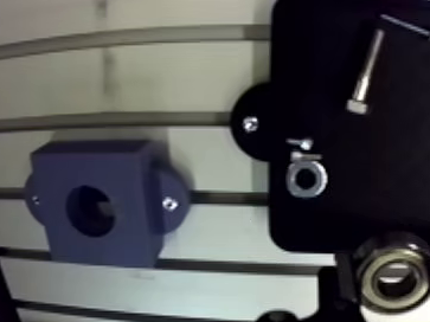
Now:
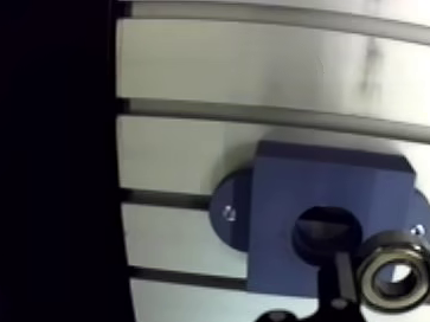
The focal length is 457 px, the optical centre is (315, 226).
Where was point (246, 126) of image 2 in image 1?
[39, 132]
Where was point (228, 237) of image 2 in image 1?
[39, 219]
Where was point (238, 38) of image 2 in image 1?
[23, 69]
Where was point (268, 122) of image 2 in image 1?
[52, 127]
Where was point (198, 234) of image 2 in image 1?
[25, 218]
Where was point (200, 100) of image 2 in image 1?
[9, 117]
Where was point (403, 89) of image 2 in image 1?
[136, 84]
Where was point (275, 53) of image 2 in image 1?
[46, 75]
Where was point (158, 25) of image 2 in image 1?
out of view
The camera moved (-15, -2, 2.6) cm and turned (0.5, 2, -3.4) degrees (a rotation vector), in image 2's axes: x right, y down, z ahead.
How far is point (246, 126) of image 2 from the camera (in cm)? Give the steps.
Same point in image 1: (39, 132)
Lens distortion: too large to triangulate
Estimated depth ≈ 21.9 cm
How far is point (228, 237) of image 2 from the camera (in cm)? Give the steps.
Same point in image 1: (39, 219)
Lens distortion: too large to triangulate
Estimated depth ≈ 23.3 cm
